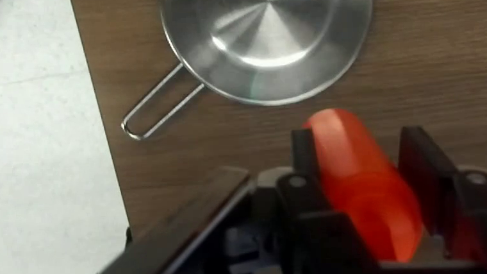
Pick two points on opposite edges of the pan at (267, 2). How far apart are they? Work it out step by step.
True size ≈ 13.5 cm
Opposite edges: (160, 0), (357, 55)
Size in the image = √((357 − 160)² + (55 − 0)²) = 205 px
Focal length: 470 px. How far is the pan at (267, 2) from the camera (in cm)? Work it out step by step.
Depth = focal length × true size ÷ size in the image = 470 × 13.5 ÷ 205 = 31.0 cm
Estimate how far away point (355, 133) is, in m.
0.159
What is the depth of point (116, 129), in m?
0.370
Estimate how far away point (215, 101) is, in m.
0.356
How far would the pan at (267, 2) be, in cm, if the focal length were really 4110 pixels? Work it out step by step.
Depth = focal length × true size ÷ size in the image = 4110 × 13.5 ÷ 205 = 270.7 cm
